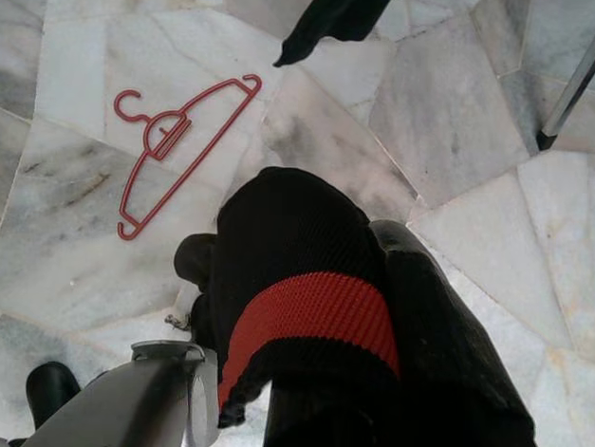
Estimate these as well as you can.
Work out whether the spot at (x=191, y=253) or the spot at (x=553, y=218) is the more distant one.
[1] the spot at (x=553, y=218) [2] the spot at (x=191, y=253)
Answer: [1] the spot at (x=553, y=218)
how far apart the spot at (x=334, y=141) and the spot at (x=553, y=218)
[1] 76 cm [2] 46 cm [3] 28 cm [4] 17 cm
Answer: [2] 46 cm
What's the camera depth reading for the spot at (x=89, y=14)?
[1] 69 cm [2] 140 cm [3] 566 cm [4] 281 cm
Answer: [1] 69 cm
Under 40 cm from the camera, the spot at (x=558, y=203)?
[1] Yes [2] No
Answer: [2] No
What distance is there between the spot at (x=191, y=253) and the spot at (x=151, y=54)?
[1] 39 cm [2] 153 cm [3] 78 cm [4] 20 cm
Answer: [1] 39 cm
